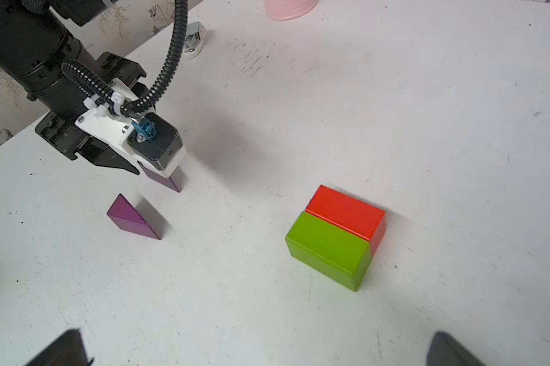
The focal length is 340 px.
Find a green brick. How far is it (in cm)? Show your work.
Pixel: (321, 243)
Opposite edges: (290, 230), (366, 268)
Apparent size = sqrt((366 - 290)^2 + (268 - 230)^2) = 85 px
Physical size: about 6.4 cm
Distance from the camera = focal length * physical size / apparent size = 340 * 6.4 / 85 = 25.6 cm
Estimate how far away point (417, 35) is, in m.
0.459
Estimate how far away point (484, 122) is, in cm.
34.0
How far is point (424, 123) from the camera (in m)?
0.360
